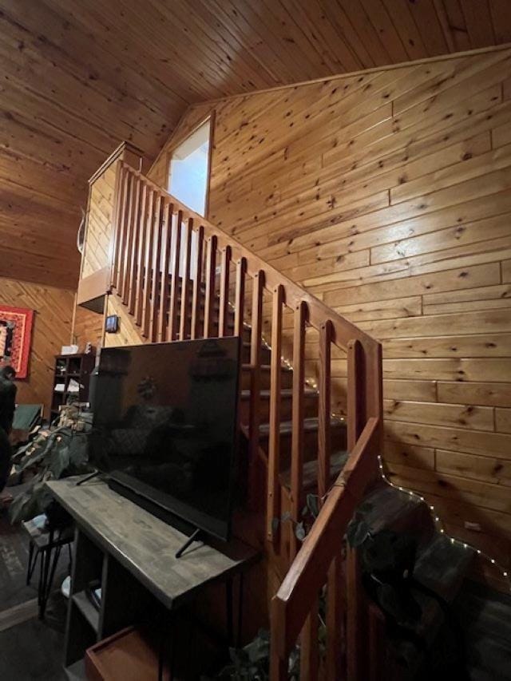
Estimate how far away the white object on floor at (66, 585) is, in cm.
197.5
